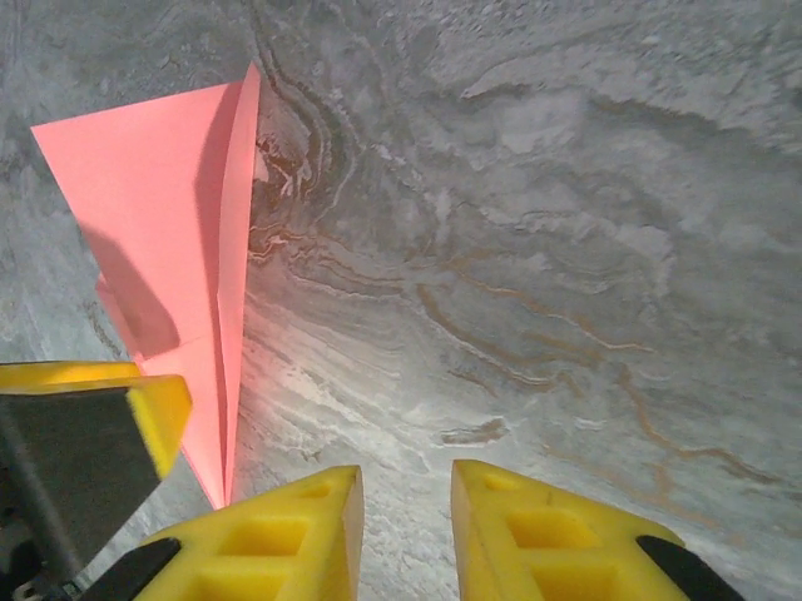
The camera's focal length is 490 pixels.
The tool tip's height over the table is 5.8 centimeters.
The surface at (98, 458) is 7.4 centimeters above the table.
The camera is 12.8 centimeters above the table.
